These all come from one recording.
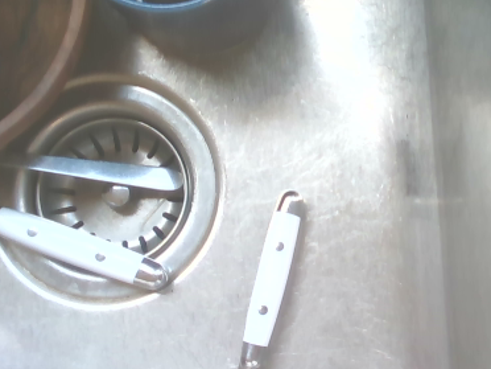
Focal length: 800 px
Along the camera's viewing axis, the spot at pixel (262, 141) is 40.7 centimetres out.
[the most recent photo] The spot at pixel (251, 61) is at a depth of 41.1 centimetres.
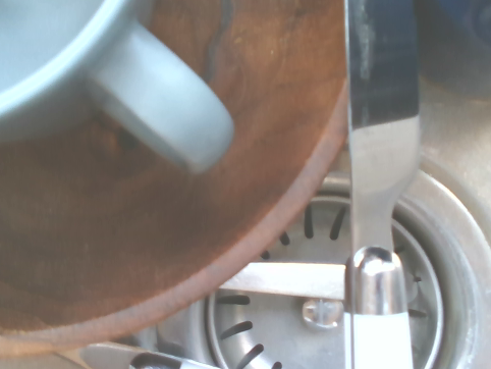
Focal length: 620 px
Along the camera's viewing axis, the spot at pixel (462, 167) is 18.7 centimetres out.
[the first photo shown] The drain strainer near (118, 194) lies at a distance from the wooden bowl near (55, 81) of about 6.4 centimetres.
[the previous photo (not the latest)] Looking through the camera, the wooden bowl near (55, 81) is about 39.3 centimetres away.
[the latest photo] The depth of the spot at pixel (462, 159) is 18.8 centimetres.
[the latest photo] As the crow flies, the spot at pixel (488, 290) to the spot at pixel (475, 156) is 4.0 centimetres.
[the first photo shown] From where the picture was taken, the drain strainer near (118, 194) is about 41.6 centimetres away.
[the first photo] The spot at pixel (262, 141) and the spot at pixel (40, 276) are 12.9 centimetres apart.
